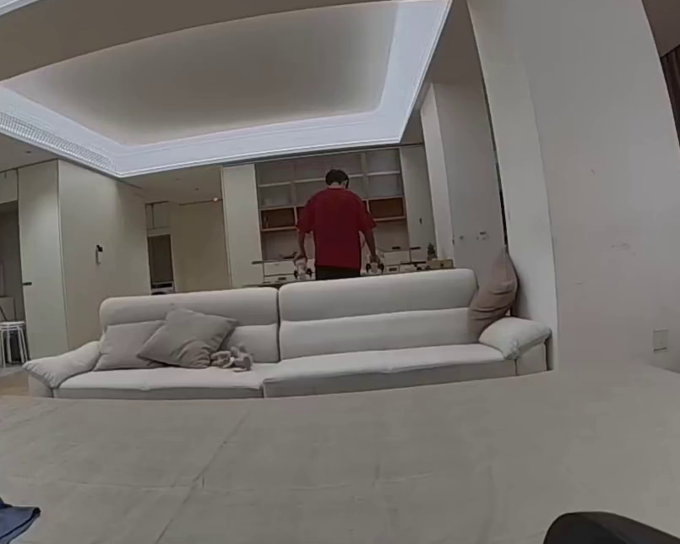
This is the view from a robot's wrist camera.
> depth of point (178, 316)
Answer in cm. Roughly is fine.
262 centimeters
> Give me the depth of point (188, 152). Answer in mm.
5841 millimeters
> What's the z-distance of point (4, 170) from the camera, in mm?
4623 millimeters
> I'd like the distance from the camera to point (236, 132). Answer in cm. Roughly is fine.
581 centimeters
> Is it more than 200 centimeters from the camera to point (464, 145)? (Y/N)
Y
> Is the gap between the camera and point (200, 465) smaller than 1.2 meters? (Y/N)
Y
